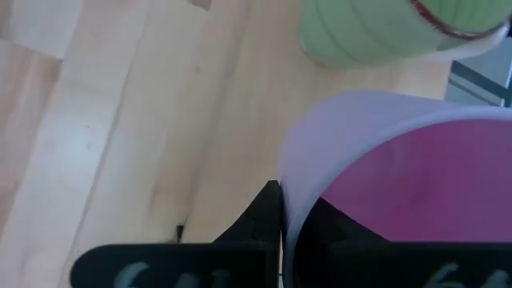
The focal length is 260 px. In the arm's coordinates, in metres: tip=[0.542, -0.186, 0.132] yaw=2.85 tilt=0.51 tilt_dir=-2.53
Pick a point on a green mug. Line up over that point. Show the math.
Green mug: at (376, 32)
Spot straight below the gripper: (237, 178)
Offset right in the picture ≈ 0.050 m
Offset up in the picture ≈ 0.077 m
Picture right, in the arm's axes = (cos(yaw), sin(yaw)) = (cos(2.85), sin(2.85)) = (-0.958, 0.287)
Picture up, in the arm's axes = (-sin(yaw), cos(yaw)) = (-0.287, -0.958)
Move = offset right × picture right + offset up × picture up = 0.050 × (-0.958, 0.287) + 0.077 × (-0.287, -0.958) = (-0.070, -0.059) m
New position = tip + move = (0.542, -0.186) + (-0.070, -0.059) = (0.472, -0.245) m
Length of the move = √((-0.070)² + (-0.059)²) = 0.092 m
Lined up before the move (within 0.02 m)? 0.092 ≥ 0.02, so no
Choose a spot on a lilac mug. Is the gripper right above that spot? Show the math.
Lilac mug: at (351, 137)
Spot straight below the gripper: (237, 178)
Offset right in the picture ≈ 0.003 m
Offset up in the picture ≈ 0.020 m
Picture right, in the arm's axes = (cos(yaw), sin(yaw)) = (cos(2.85), sin(2.85)) = (-0.958, 0.287)
Picture up, in the arm's axes = (-sin(yaw), cos(yaw)) = (-0.287, -0.958)
Move = offset right × picture right + offset up × picture up = 0.003 × (-0.958, 0.287) + 0.020 × (-0.287, -0.958) = (-0.009, -0.018) m
New position = tip + move = (0.542, -0.186) + (-0.009, -0.018) = (0.533, -0.204) m
Length of the move = √((-0.009)² + (-0.018)²) = 0.02012 m
Lined up (within 0.02 m)? 0.02012 ≥ 0.02, so no
